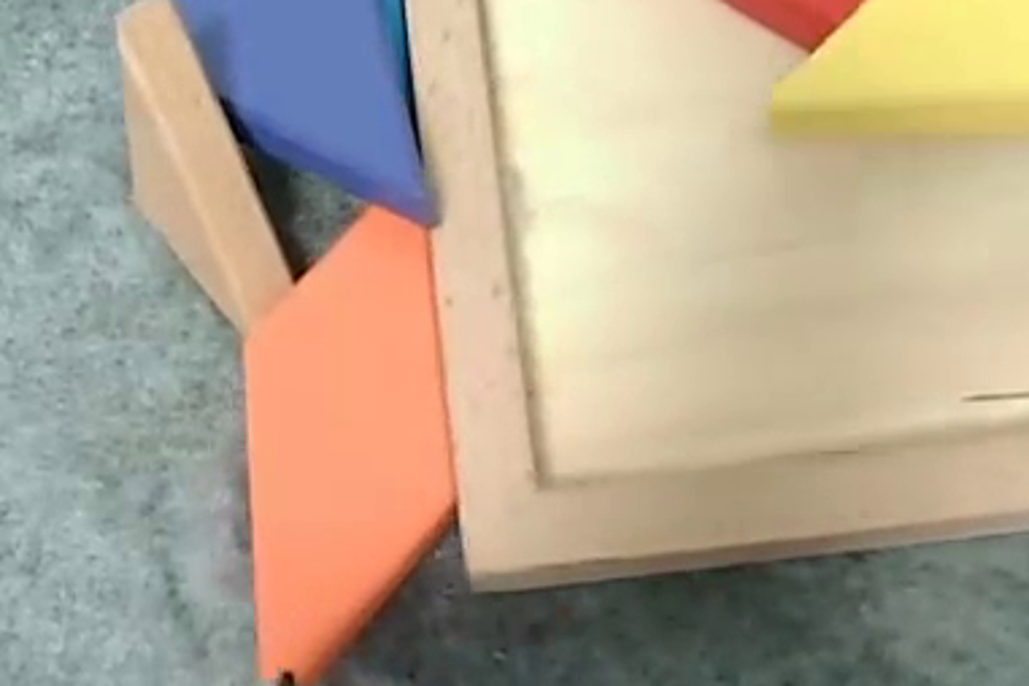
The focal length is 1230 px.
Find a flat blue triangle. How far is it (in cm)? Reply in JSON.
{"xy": [301, 41], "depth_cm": 15.0}
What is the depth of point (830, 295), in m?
0.141
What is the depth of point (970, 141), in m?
0.143
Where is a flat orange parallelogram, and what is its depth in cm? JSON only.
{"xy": [347, 449], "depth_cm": 13.9}
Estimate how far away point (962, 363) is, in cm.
13.6
